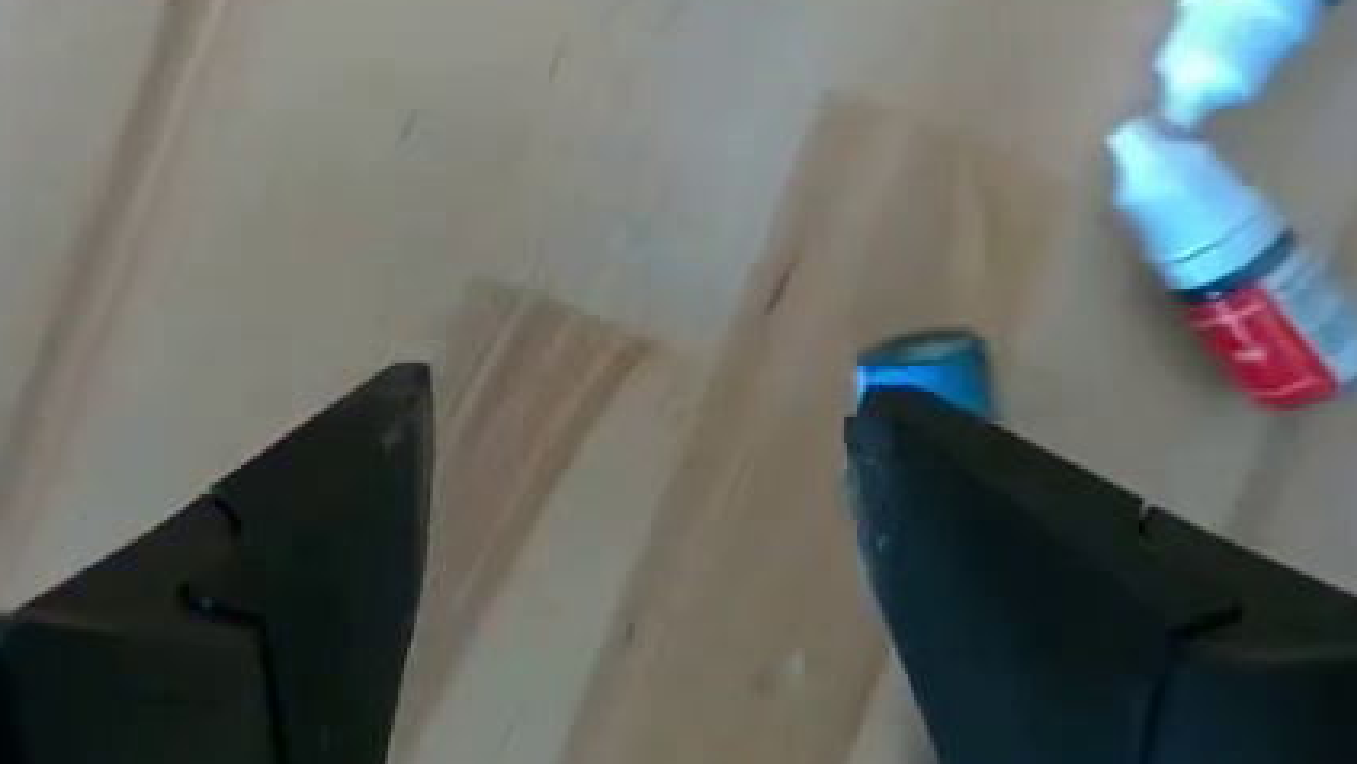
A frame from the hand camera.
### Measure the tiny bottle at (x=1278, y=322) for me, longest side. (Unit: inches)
close to 1.9 in

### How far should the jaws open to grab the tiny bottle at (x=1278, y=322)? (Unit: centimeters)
About 1.8 cm, judging by the image.

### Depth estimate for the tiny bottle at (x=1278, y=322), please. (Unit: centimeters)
15.1 cm or so.

